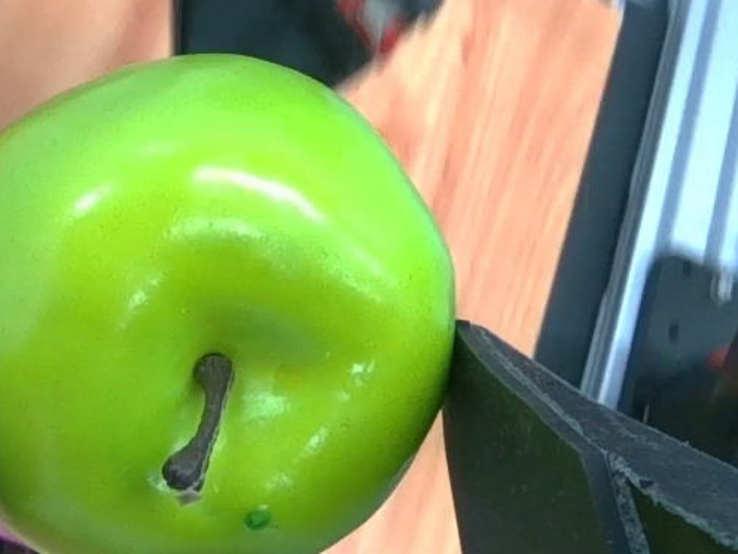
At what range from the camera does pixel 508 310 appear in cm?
52.1

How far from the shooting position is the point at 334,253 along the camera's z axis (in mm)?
122

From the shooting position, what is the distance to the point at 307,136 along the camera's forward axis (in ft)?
0.41

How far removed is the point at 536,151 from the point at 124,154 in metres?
0.46

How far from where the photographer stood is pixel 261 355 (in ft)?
0.41

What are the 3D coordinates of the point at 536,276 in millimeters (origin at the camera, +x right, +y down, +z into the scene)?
(85, -1, 533)

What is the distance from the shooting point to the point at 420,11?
0.24 metres

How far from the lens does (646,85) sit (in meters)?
0.61

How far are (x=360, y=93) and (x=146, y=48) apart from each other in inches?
4.65

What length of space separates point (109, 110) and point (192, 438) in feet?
0.14

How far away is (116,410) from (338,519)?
0.112 ft

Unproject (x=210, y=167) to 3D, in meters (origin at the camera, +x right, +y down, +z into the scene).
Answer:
(-0.020, -0.014, 0.118)

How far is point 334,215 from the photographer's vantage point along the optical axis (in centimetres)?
12.3

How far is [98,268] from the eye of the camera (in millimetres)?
113

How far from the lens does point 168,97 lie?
0.12 metres

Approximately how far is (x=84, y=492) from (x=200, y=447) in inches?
0.66

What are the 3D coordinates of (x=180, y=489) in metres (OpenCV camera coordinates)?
(-0.024, 0.026, 0.119)

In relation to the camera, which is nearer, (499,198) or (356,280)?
(356,280)

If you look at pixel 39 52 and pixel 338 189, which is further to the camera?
pixel 39 52

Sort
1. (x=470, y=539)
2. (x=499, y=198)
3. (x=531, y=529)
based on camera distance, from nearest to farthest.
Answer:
(x=531, y=529)
(x=470, y=539)
(x=499, y=198)

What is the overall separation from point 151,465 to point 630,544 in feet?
0.19

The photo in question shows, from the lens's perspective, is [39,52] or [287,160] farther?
[39,52]

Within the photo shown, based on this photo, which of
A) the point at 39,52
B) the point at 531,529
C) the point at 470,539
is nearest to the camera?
the point at 531,529
